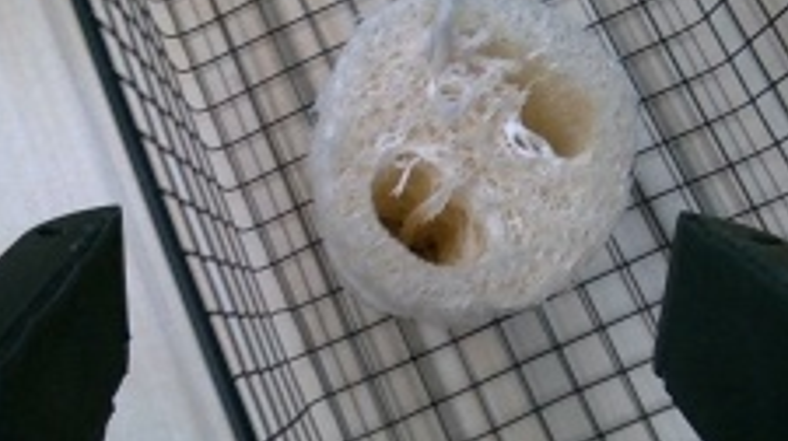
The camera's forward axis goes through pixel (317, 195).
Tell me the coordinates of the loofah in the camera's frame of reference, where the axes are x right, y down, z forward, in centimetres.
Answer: (2.8, -0.7, 14.0)
